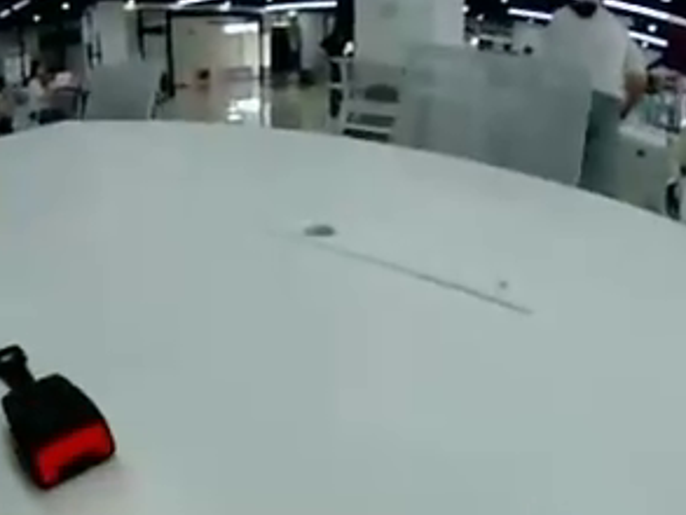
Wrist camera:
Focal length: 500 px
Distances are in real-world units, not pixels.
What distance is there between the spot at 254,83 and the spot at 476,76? about 555 cm
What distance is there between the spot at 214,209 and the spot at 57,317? about 30 cm
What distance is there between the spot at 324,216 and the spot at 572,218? about 41 cm
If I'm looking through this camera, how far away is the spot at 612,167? about 223 cm
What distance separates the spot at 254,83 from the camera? about 609 cm
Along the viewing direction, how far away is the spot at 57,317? about 36 cm
